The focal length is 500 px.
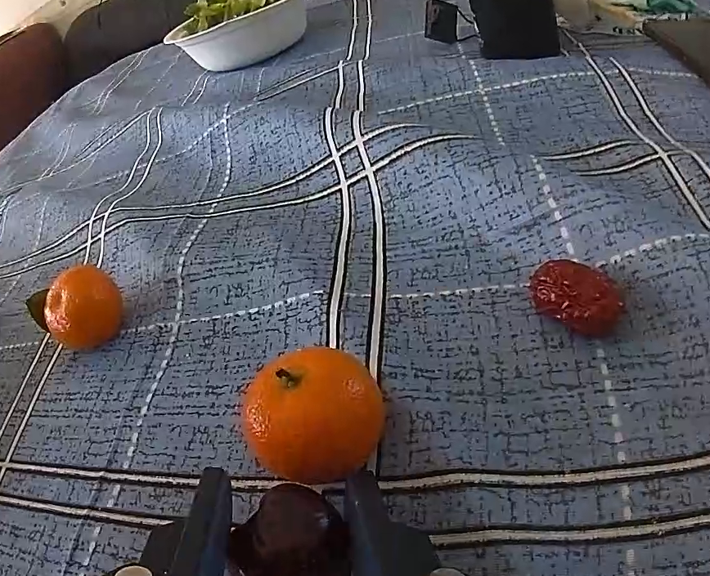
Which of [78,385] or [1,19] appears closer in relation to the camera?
[78,385]

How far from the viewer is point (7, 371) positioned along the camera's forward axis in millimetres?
208

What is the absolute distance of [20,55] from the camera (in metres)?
1.339

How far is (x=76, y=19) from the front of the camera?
4.522ft

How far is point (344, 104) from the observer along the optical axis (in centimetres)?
28.8

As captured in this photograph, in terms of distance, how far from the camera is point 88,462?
0.155 metres

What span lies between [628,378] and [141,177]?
0.994 feet

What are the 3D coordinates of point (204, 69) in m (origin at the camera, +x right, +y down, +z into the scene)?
(-0.147, -0.230, 0.469)

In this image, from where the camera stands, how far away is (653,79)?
233 millimetres

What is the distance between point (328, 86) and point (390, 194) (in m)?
0.147

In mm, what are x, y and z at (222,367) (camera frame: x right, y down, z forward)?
(-47, 28, 173)

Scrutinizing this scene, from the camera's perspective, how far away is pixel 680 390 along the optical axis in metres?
0.121

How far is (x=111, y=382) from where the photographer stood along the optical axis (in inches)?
7.16

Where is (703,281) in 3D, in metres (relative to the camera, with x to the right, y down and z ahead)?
(0.107, -0.006, 0.127)

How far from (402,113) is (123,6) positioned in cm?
152.4

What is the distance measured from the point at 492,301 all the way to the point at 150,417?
0.410 feet

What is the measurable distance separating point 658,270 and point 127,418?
7.45 inches

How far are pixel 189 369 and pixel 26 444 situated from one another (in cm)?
8.2

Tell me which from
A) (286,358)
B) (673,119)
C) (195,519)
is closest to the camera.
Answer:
(195,519)

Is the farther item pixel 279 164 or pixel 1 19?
pixel 1 19

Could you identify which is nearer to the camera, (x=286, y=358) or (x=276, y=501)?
(x=276, y=501)

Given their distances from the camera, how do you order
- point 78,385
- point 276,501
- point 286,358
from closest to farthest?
point 276,501
point 286,358
point 78,385

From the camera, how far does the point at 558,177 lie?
0.166 metres
